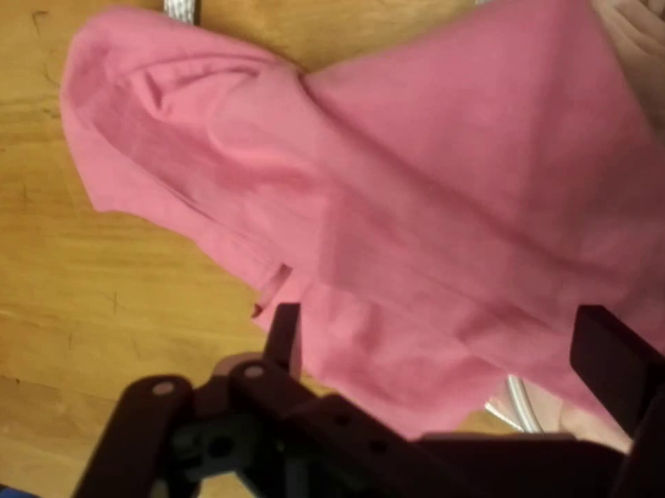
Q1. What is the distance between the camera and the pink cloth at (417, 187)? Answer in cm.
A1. The camera is 17.7 cm from the pink cloth at (417, 187).

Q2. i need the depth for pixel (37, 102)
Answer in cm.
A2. Somewhere near 29.4 cm.

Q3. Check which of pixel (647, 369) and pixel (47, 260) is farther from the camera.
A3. Pixel (47, 260), it's more distant.

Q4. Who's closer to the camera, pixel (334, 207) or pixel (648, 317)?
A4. Pixel (648, 317) is closer.

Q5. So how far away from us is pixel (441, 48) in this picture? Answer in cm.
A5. 16.8 cm, roughly.

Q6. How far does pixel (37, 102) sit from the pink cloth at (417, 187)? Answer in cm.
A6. That's roughly 23.7 cm.

